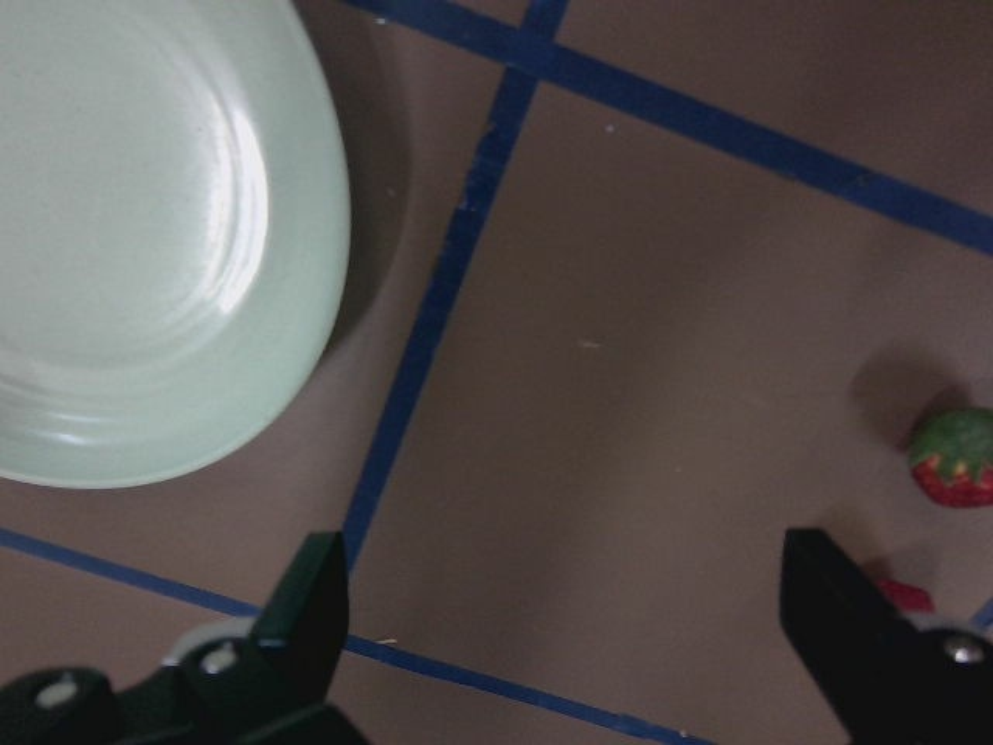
Query: Would the strawberry @ column 953, row 443 survive a crop that discards the right half of the image?
Result: no
Query: Which side of the plate @ column 174, row 187 do I nudge, left or right, so it ends up closer to the middle of the image?
Result: left
